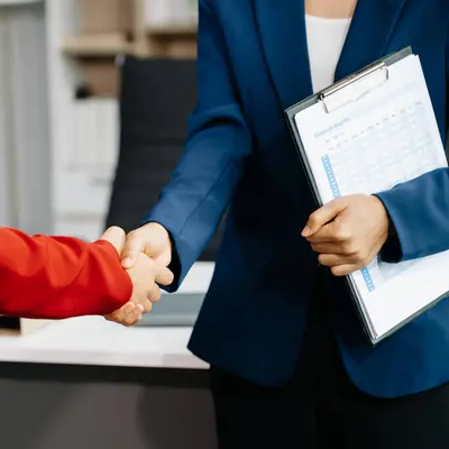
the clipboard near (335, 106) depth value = 1.47 meters.
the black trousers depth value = 1.54 meters.
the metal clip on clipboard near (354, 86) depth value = 1.47 meters.
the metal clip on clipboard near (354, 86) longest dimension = 0.09 meters.
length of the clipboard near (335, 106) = 0.29 meters.
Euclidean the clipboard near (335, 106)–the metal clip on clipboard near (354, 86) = 0.03 meters.
